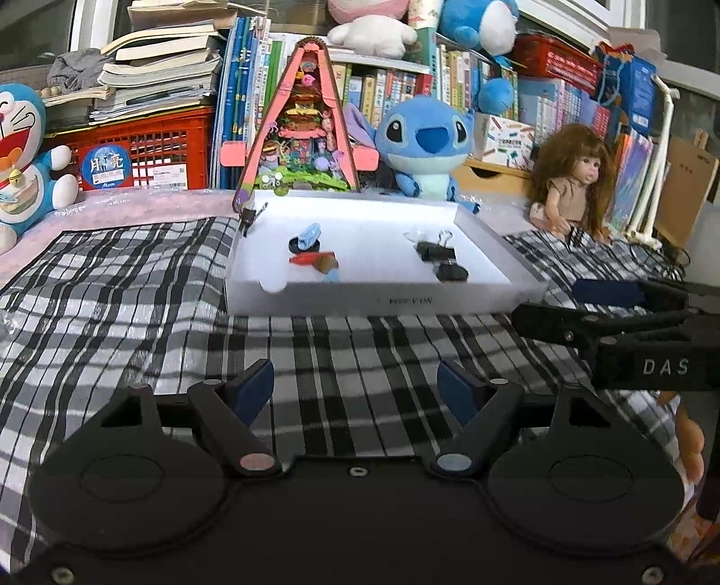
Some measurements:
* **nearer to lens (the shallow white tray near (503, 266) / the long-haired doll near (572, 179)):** The shallow white tray
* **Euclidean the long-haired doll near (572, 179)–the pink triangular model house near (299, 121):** 0.500 m
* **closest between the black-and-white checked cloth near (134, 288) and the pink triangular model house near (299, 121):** The black-and-white checked cloth
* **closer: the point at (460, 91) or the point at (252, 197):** The point at (252, 197)
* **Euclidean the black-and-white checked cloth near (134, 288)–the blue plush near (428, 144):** 0.400 m
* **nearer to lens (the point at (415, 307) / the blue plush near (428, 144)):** The point at (415, 307)
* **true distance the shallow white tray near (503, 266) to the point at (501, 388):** 0.315 m
